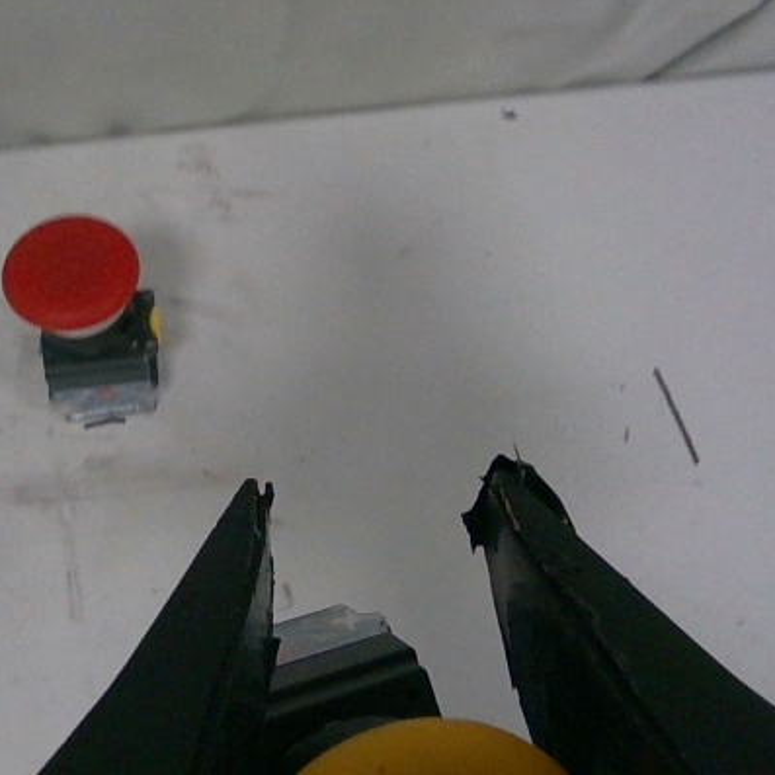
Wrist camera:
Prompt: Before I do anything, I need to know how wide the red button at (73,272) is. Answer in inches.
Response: The true width of the red button at (73,272) is 1.5 inches.

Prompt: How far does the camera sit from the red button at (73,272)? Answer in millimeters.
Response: From the viewpoint of this photo, the red button at (73,272) is 220 millimeters away.

